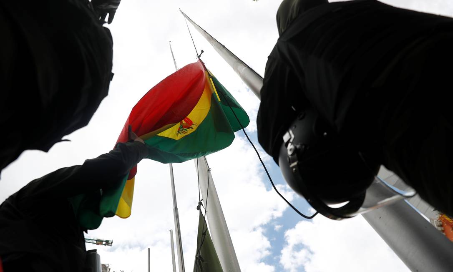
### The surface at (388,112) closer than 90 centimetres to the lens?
Yep.

